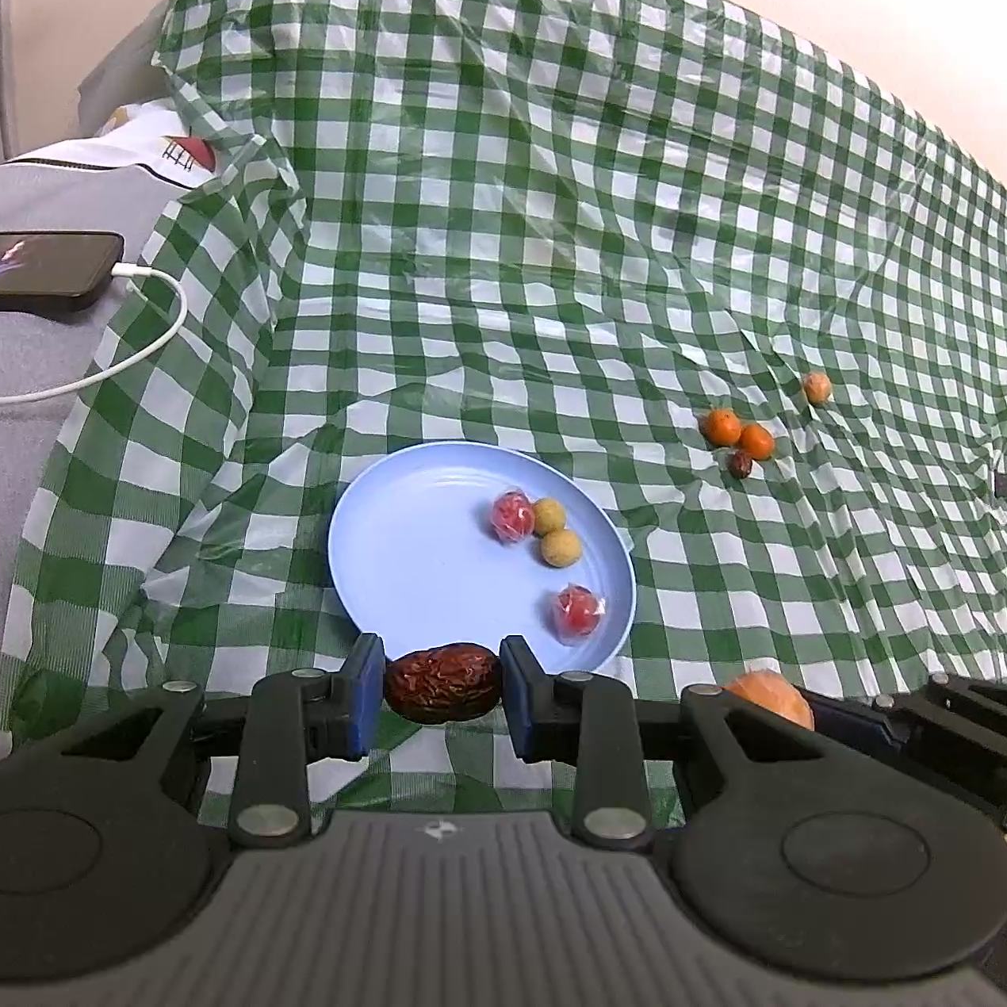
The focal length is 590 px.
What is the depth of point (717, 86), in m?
0.533
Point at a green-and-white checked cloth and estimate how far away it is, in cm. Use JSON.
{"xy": [552, 217], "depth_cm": 60.7}
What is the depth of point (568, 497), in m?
0.420
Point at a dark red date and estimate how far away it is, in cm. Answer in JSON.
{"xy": [446, 683], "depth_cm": 13.4}
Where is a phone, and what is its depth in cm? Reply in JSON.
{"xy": [55, 274], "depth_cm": 25.0}
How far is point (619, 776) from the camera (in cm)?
6.9
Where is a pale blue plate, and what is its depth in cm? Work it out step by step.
Position in the image: (420, 568)
Endpoints: (329, 542), (633, 567)
Size in pixels = √((633 − 329)² + (567 − 542)²) = 305 px
Physical size ≈ 19.9 cm
Depth = focal length × physical size ÷ size in pixels = 590 × 19.9 ÷ 305 = 38.5 cm
